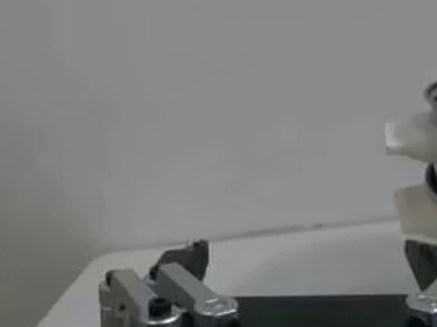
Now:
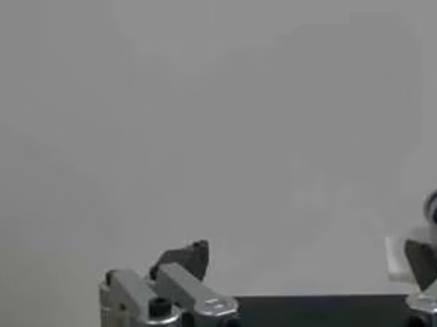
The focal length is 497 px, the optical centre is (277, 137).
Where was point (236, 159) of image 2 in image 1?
[242, 67]
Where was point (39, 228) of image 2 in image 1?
[50, 134]
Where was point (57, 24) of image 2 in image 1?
out of view
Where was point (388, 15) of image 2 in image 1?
out of view
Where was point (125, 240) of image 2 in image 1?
[133, 147]
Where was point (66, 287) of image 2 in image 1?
[77, 191]
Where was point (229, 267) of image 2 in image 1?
[234, 175]
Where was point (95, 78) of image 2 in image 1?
out of view
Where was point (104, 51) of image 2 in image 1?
out of view
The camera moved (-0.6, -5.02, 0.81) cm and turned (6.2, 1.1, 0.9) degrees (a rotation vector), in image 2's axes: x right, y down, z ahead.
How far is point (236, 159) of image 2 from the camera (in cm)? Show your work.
Same point in image 1: (242, 67)
Lens distortion: small
Corrected for the turn = (242, 67) rotated by (-6.2, -1.1, -0.9) degrees = (232, 122)
Parallax in y = 122 - 159 = -37 px
Pixels from centre = 122 - 137 = -15 px
Depth = (focal length * move down - pixels from centre * move ahead) / parallax = (497 * (-5.02) - (-15) * 0.81) / (-37) = (-2494.94 - (-12.15)) / (-37) = -2482.79 / (-37) = 67.1 cm
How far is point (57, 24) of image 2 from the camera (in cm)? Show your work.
Same point in image 1: out of view, so can't triangulate
Depth ≈ 64.2 cm
